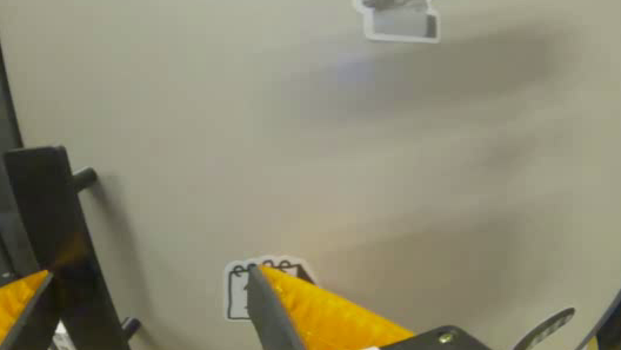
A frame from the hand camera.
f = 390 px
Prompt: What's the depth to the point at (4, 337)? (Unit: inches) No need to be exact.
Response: About 3 in.

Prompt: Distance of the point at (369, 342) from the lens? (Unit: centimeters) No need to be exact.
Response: About 10 cm.

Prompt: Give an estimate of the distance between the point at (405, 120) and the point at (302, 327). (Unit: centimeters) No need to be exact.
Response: About 8 cm.

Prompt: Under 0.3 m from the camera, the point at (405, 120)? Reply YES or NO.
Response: YES.

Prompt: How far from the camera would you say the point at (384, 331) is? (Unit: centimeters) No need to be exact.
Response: About 11 cm.

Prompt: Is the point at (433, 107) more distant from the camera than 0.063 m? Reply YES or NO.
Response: YES.

